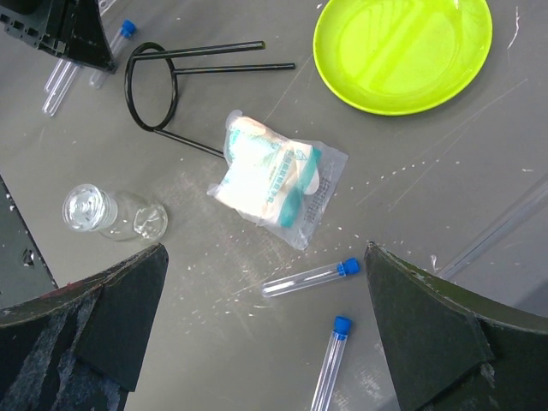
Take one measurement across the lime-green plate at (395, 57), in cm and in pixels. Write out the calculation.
True size ≈ 14.5 cm
Edge pixels: (314, 57), (485, 57)
Size in pixels = 485 − 314 = 171 px
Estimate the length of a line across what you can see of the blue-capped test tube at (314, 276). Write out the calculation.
True size ≈ 8.9 cm
Edge pixels: (262, 292), (358, 264)
Size in pixels = √((358 − 262)² + (292 − 264)²) = 100 px
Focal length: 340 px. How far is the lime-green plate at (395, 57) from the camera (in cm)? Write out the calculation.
Depth = focal length × true size ÷ size in pixels = 340 × 14.5 ÷ 171 = 28.8 cm
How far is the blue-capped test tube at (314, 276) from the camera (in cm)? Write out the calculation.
Depth = focal length × true size ÷ size in pixels = 340 × 8.9 ÷ 100 = 30.3 cm
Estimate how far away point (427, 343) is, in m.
0.092
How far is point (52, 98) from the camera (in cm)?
40.2
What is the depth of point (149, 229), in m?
0.317
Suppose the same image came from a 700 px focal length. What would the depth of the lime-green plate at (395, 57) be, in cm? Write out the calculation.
Depth = focal length × true size ÷ size in pixels = 700 × 14.5 ÷ 171 = 59.4 cm
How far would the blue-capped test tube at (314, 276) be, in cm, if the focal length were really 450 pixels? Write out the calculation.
Depth = focal length × true size ÷ size in pixels = 450 × 8.9 ÷ 100 = 40.0 cm
